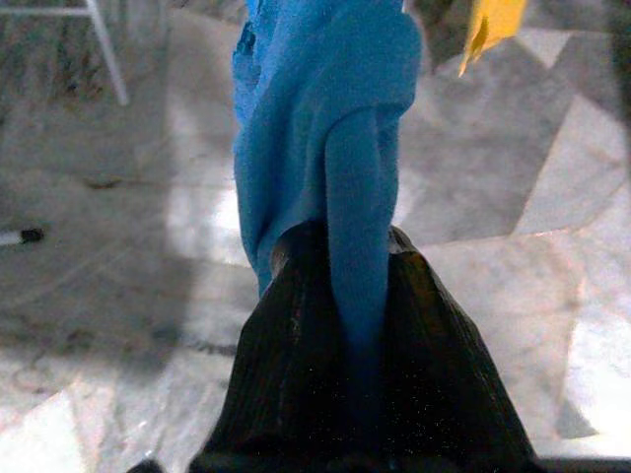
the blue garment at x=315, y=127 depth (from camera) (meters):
0.072
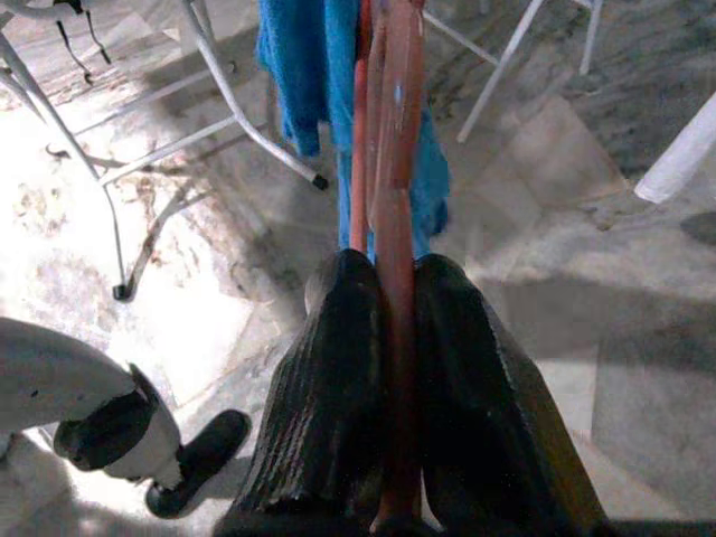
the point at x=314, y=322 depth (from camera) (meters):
0.068
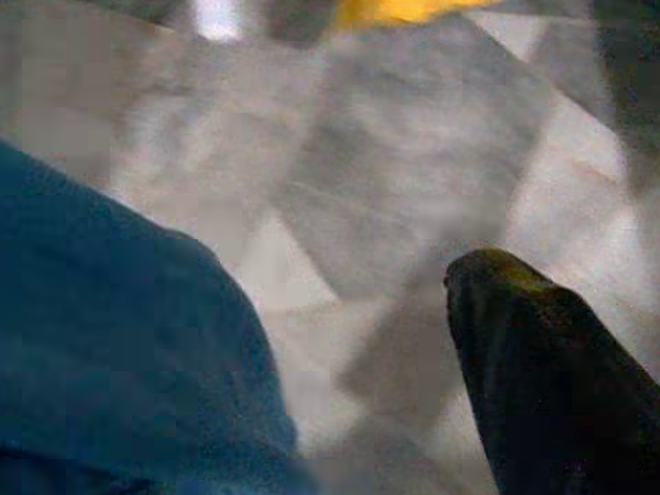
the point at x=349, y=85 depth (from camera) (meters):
0.861
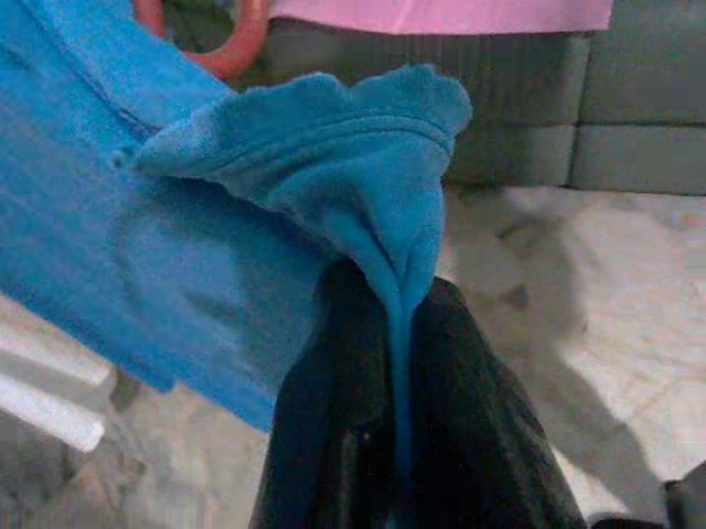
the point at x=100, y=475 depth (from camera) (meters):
0.871
